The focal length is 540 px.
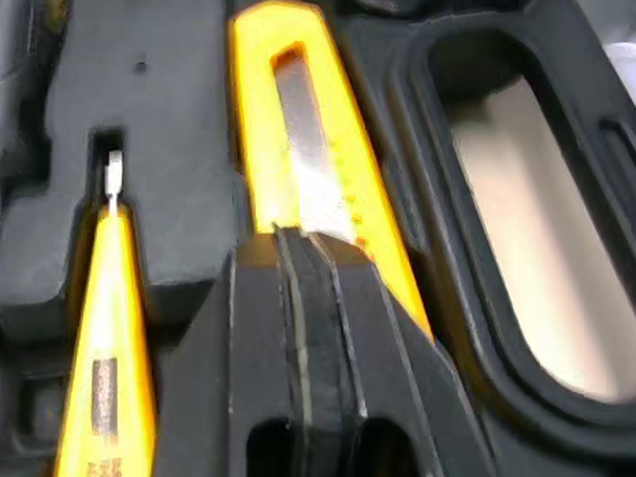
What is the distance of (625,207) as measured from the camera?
0.116 m

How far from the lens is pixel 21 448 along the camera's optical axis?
0.091 metres

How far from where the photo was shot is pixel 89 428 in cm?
8.5

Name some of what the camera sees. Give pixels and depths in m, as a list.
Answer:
- handle cut-out (551, 220): 0.126 m
- yellow tester screwdriver (101, 386): 0.088 m
- yellow utility knife (312, 138): 0.115 m

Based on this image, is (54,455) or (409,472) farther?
(54,455)

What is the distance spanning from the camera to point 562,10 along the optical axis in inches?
5.90

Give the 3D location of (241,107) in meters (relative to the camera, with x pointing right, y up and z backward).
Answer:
(-0.018, 0.030, -0.123)

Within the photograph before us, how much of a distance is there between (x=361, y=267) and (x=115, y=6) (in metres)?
0.112

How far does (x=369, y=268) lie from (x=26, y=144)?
0.085 meters

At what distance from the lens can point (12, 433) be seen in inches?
3.62

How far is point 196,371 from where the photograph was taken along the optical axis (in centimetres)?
6.1

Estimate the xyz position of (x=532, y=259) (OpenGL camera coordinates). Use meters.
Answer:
(0.047, -0.005, -0.122)

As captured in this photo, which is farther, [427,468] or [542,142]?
[542,142]

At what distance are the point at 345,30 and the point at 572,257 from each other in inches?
3.22

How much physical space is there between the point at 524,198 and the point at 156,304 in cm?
8.8

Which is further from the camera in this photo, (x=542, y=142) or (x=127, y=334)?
(x=542, y=142)

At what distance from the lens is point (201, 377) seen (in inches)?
2.37

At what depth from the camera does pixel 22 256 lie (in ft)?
0.331
